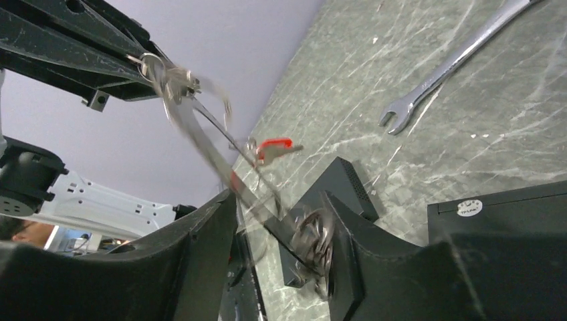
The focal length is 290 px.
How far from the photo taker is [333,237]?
0.099 metres

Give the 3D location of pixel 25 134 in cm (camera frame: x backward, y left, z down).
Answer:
(-69.1, 63.5, -5.9)

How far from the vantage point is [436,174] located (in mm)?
285

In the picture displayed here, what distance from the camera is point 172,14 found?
664mm

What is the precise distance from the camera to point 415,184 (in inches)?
11.87

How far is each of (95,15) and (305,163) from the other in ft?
1.229

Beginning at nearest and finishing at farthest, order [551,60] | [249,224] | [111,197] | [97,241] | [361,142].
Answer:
[551,60] < [361,142] < [111,197] < [249,224] < [97,241]

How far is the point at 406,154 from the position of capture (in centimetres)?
32.6

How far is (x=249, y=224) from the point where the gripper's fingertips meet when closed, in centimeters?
47.9

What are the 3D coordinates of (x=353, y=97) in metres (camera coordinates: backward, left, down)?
(-0.456, -0.102, -0.097)

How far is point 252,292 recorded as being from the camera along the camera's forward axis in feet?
1.634

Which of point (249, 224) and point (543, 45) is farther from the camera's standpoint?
point (249, 224)

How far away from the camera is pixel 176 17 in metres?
0.670

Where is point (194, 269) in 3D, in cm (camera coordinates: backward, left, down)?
(-8.3, 2.7, 3.2)

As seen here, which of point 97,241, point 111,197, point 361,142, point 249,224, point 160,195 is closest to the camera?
point 361,142

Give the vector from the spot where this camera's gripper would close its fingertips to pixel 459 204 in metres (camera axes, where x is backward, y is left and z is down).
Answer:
(-0.081, -0.142, 0.017)

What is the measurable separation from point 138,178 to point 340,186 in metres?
0.666

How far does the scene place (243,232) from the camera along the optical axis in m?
0.617

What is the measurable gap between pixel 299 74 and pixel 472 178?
0.492 m

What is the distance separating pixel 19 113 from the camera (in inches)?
26.32

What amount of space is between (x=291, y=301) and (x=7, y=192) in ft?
1.388

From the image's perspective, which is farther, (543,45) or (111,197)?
(111,197)

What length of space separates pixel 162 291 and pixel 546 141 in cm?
27.5

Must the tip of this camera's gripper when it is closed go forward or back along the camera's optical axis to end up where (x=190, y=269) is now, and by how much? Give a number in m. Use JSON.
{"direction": "back", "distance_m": 0.070}

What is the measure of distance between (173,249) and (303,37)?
0.783 metres

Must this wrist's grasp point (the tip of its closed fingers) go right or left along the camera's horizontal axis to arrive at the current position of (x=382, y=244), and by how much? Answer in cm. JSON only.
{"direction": "right", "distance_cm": 3.0}

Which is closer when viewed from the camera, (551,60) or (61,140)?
(551,60)
